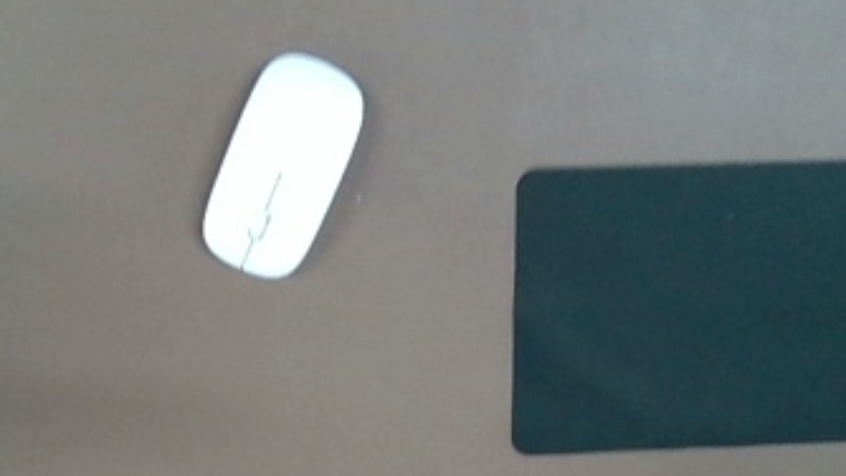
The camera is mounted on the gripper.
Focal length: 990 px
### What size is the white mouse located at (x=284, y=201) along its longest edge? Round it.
close to 11 centimetres

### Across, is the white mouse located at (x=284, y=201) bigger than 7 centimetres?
no

